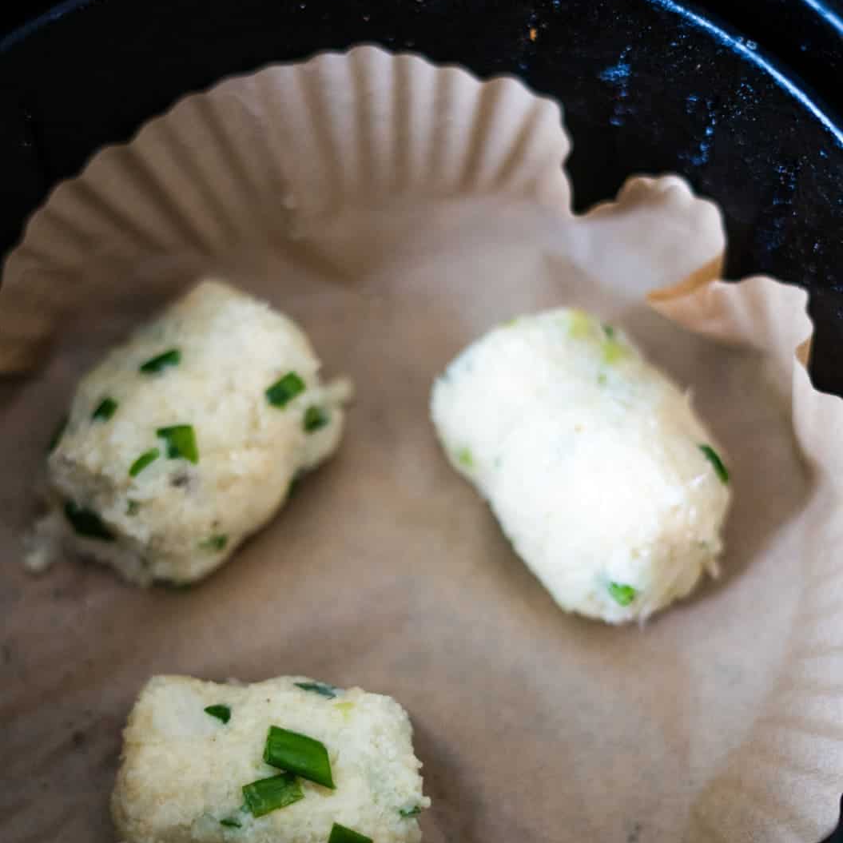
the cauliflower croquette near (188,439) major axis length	60 mm
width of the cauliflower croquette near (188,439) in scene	39 mm
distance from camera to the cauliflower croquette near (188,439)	335 mm
